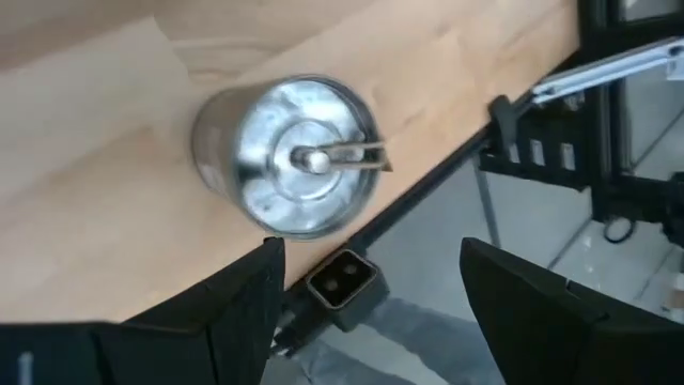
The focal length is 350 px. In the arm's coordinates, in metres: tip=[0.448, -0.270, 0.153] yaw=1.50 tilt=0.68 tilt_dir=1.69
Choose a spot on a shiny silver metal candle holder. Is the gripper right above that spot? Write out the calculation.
Shiny silver metal candle holder: pixel (290, 152)
Spot straight below the gripper: (282, 213)
Offset right in the image ≈ 0.005 m
Offset up in the image ≈ 0.027 m
Image right, in the arm's axes = (cos(yaw), sin(yaw)) = (cos(1.50), sin(1.50)) = (0.071, 0.997)
Image up, in the arm's axes = (-sin(yaw), cos(yaw)) = (-0.997, 0.071)
Move = offset right × image right + offset up × image up = 0.005 × (0.071, 0.997) + 0.027 × (-0.997, 0.071) = (-0.027, 0.007) m
New position = tip + move = (0.448, -0.270) + (-0.027, 0.007) = (0.421, -0.263) m
Length of the move = √((-0.027)² + 0.007²) = 0.028 m
Lined up (within 0.02 m)? 0.028 ≥ 0.02, so no
